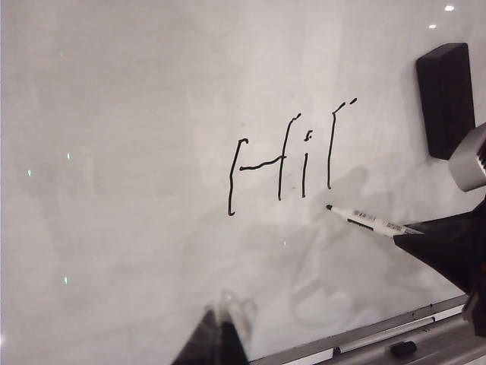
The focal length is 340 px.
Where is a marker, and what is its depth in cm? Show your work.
Position in the image: (370, 222)
Edges: (327, 207), (403, 234)
Size in pixels = sqrt((403 - 327)**2 + (234 - 207)**2) = 81 px
Real size ~ 8.7 cm
Distance = focal length * real size / size in pixels = 340 * 8.7 / 81 = 36.5 cm
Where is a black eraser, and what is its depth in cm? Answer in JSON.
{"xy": [443, 70], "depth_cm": 36.1}
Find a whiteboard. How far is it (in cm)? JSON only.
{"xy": [132, 99], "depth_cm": 26.9}
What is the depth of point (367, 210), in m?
0.41
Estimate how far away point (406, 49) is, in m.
0.37
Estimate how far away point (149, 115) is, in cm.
27.8
